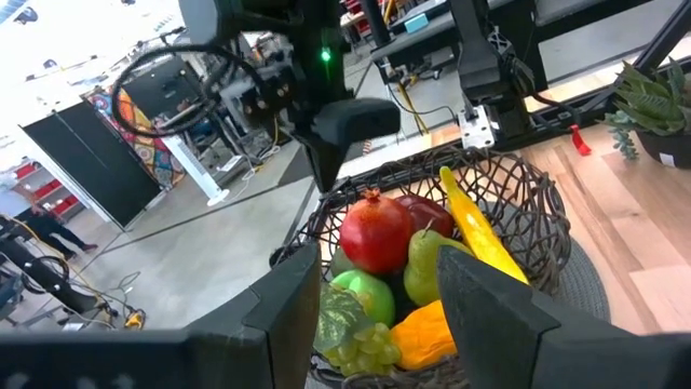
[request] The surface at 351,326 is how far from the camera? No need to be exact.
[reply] 1 foot.
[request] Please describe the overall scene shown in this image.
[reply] A dark gripper reaches towards a woven basket of assorted fruit on a wooden surface, with a potted succulent to the right. Another piece of robotic equipment with a green light hangs above the basket. The background shows a bright indoor workspace with a smooth floor, cables and various equipment.
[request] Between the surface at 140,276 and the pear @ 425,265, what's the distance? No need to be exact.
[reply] 11 feet.
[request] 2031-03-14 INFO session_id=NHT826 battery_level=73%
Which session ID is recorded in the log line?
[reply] The recorded session ID is NHT826.
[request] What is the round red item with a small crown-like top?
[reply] A pomegranate
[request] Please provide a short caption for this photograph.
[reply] Robot gripper above a fruit basket
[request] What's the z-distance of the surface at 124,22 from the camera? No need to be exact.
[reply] 14 feet.
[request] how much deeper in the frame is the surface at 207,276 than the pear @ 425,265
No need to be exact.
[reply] 7 feet.
